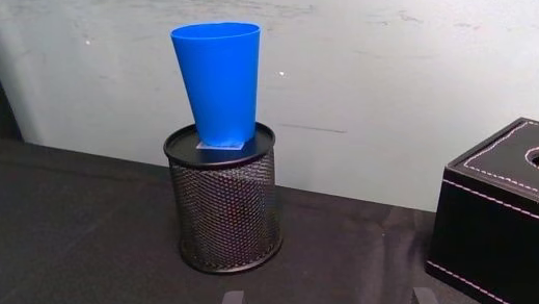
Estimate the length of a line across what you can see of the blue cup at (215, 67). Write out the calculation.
Actual size ≈ 9.7 cm
Edges: (215, 22), (215, 148)
Size in the image = 148 - 22 = 126 px
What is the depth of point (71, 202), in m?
0.419
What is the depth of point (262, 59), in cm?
66.9
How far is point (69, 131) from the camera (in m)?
0.932
